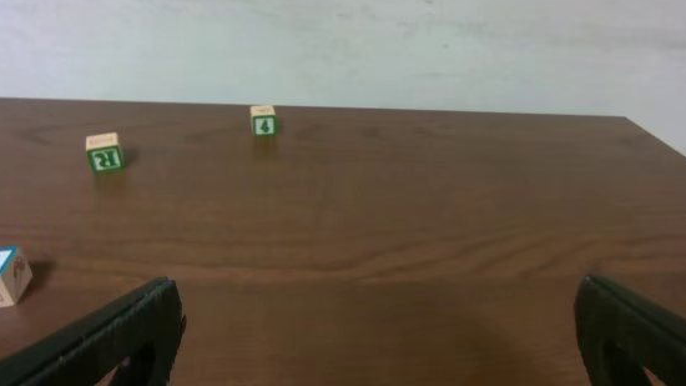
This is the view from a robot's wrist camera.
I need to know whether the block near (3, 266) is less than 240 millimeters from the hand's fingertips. no
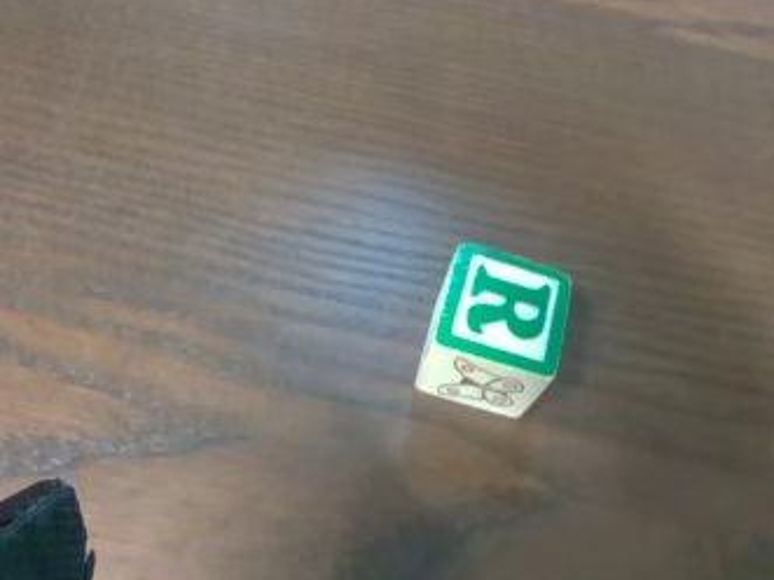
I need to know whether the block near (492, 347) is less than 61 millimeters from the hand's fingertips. no
